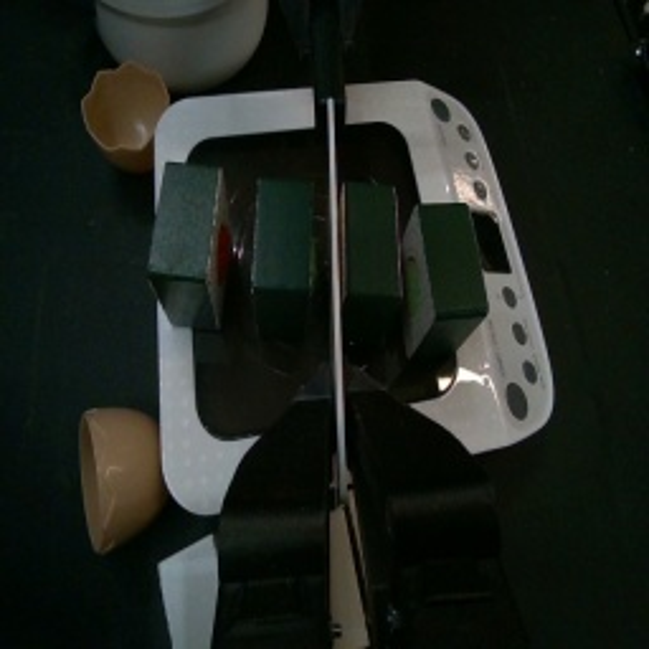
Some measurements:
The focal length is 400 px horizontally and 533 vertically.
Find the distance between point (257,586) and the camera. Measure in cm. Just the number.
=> 7.0
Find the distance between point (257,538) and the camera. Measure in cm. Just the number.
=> 7.0
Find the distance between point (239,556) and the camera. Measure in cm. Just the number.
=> 7.0
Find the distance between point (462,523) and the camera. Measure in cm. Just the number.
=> 7.1
